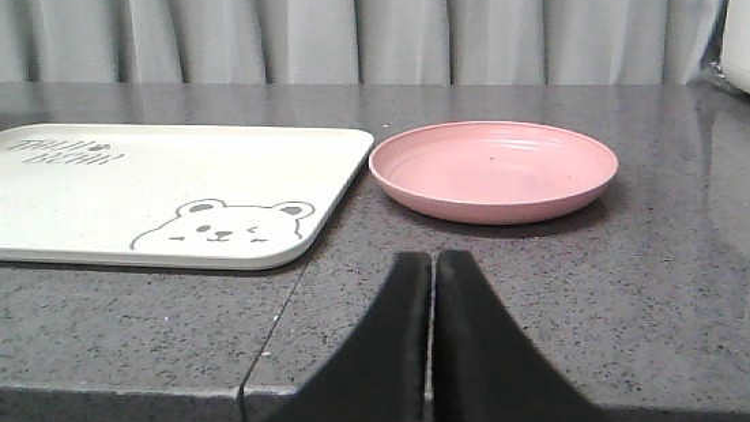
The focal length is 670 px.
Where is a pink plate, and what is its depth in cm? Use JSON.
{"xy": [477, 173], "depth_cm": 57.4}
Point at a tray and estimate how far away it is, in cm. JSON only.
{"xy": [215, 198], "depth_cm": 53.4}
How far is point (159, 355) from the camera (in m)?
0.348
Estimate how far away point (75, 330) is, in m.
0.371
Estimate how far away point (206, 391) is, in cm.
32.1
